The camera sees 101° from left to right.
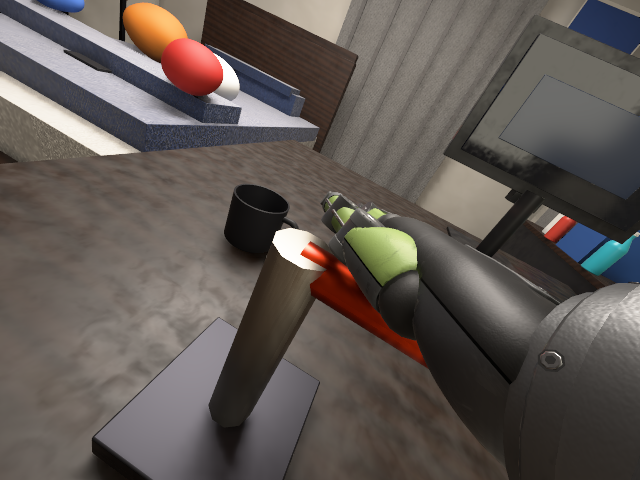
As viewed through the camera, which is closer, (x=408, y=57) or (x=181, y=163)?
(x=181, y=163)

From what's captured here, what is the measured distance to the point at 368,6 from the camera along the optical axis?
2.245 metres

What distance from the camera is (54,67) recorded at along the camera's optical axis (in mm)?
905

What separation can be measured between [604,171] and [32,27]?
7.597 ft

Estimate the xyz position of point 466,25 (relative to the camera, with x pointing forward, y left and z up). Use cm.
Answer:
(209.4, -117.0, 171.2)

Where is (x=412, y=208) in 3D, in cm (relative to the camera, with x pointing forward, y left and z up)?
(121.3, -42.8, 14.6)

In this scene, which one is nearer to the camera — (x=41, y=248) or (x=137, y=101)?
(x=41, y=248)

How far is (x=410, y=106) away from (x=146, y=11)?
204.9 centimetres

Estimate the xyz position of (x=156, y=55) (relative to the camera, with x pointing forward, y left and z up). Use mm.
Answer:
(1644, 1025, 1156)

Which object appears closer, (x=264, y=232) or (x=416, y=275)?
(x=416, y=275)

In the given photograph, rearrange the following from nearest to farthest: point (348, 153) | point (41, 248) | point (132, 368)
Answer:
point (132, 368) → point (41, 248) → point (348, 153)

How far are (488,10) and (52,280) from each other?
295.3 centimetres

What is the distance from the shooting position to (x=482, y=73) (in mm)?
2156

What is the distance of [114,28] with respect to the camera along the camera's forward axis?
2.692 metres

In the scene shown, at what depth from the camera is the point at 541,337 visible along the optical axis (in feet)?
0.173

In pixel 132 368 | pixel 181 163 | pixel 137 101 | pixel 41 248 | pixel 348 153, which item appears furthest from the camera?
pixel 348 153

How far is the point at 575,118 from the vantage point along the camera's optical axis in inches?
31.89

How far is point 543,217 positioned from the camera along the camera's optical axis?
2.218 meters

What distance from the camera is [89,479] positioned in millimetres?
188

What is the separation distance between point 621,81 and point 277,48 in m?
2.316

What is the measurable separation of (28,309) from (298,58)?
8.501 ft

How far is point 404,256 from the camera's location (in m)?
0.092

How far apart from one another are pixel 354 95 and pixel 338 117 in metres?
0.245
